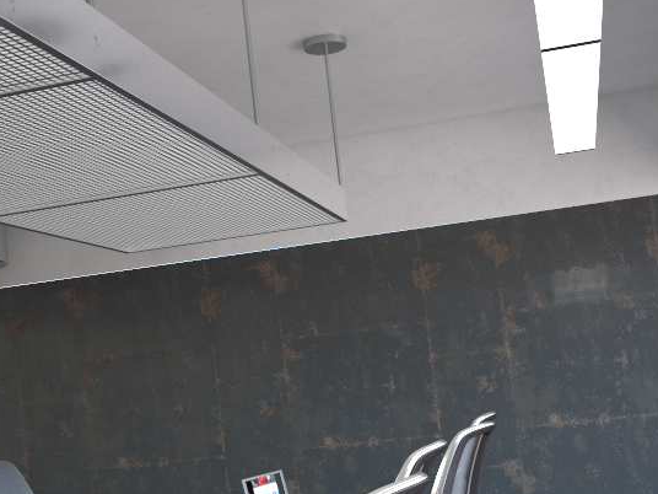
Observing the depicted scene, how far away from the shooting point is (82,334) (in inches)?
365

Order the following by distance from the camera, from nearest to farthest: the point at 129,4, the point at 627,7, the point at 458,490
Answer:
the point at 458,490 < the point at 129,4 < the point at 627,7

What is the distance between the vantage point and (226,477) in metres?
8.86

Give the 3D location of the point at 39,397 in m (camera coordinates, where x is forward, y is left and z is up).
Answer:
(9.31, 2.50, -1.30)

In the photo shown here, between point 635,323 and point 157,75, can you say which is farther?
point 635,323

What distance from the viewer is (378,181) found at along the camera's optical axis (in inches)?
347

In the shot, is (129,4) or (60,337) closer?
(129,4)

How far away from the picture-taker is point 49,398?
929 cm

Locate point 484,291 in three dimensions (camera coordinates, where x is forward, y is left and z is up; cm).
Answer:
(854, -122, -35)

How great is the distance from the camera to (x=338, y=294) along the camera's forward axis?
28.9ft

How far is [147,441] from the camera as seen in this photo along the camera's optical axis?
9048 millimetres

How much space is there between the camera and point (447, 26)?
6.40 metres

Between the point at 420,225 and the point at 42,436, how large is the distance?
12.2 feet

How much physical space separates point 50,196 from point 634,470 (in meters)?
5.25

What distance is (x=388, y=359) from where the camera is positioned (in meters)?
8.66

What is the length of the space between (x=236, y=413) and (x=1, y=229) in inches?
96.9

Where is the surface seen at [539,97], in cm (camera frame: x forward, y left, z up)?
(832, -158, 112)

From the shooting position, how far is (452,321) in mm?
8573

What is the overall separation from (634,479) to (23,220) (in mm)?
5117

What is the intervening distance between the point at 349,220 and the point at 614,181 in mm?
2086

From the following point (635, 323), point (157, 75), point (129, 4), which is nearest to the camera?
point (157, 75)

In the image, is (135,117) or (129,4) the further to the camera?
(129,4)

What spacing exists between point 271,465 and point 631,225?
341cm
